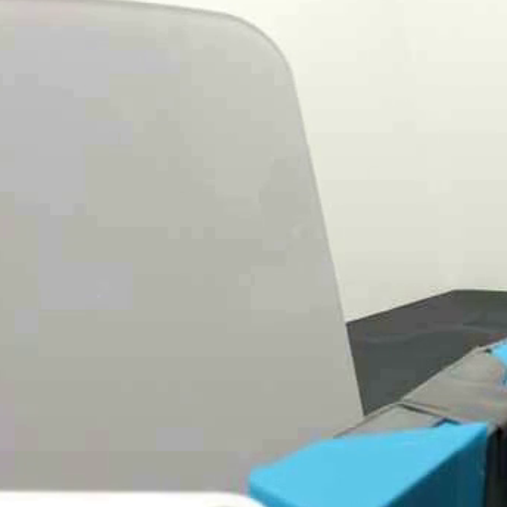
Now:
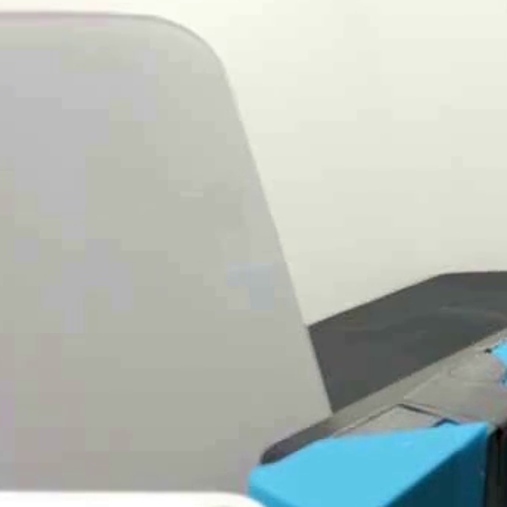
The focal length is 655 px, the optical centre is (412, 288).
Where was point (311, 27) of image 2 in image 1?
[353, 34]
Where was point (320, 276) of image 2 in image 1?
[339, 283]
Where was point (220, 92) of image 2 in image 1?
[282, 92]
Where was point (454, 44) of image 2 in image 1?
[495, 64]
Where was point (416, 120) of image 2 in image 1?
[449, 135]
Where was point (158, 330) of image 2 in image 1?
[199, 332]
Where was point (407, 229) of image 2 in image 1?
[429, 243]
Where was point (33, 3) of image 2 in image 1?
out of view
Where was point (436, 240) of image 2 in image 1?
[458, 258]
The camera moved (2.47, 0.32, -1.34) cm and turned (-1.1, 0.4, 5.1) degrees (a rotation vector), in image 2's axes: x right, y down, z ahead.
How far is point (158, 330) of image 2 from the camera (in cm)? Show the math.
In image 1: (199, 332)
Lens distortion: small
Corrected for the turn = (199, 332) rotated by (1.1, -0.4, -5.1) degrees = (198, 338)
Parallax in x = 198 - 158 = 40 px
Pixels from centre = 198 - 412 = -214 px
Depth = (focal length * move right - pixels from centre * move ahead) / parallax = (655 * 2.47 - (-214) * (-1.34)) / 40 = (1617.85 - 286.76) / 40 = 1331.09 / 40 = 33.3 cm
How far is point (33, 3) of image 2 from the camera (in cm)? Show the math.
In image 1: out of view, so can't triangulate
Depth ≈ 90.2 cm
